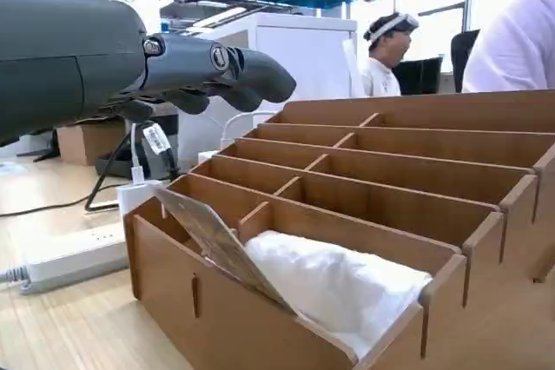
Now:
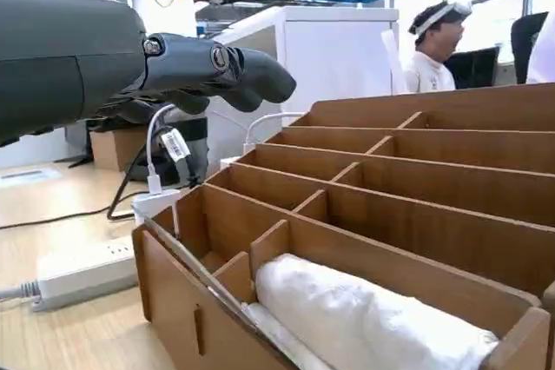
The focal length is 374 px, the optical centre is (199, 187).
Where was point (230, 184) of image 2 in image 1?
[213, 174]
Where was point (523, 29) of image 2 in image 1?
[460, 44]
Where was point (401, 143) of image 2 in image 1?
[362, 139]
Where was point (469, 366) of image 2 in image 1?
[413, 294]
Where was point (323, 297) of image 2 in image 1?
[302, 260]
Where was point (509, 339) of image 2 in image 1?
[439, 275]
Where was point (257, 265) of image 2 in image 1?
[245, 239]
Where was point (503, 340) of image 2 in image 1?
[435, 277]
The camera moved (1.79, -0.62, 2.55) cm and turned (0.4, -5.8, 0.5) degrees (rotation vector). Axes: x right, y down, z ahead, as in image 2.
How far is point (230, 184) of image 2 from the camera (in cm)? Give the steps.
Match in image 1: (213, 174)
Lens distortion: small
Corrected for the turn = (213, 174) rotated by (-0.4, 5.8, -0.5) degrees = (251, 176)
Disparity in x = 251 - 230 = 21 px
Pixels from centre = 251 - 199 = 52 px
Depth = (focal length * move right - pixels from centre * move ahead) / disparity = (374 * 1.79 - 52 * 2.55) / 21 = (669.46 - 132.6) / 21 = 536.86 / 21 = 25.6 cm
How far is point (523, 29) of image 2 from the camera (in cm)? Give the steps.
Match in image 1: (460, 44)
Lens distortion: small
Corrected for the turn = (460, 44) rotated by (-0.4, 5.8, -0.5) degrees = (519, 33)
Disparity in x = 519 - 523 = -4 px, too small to triangulate
Depth: about 73.5 cm
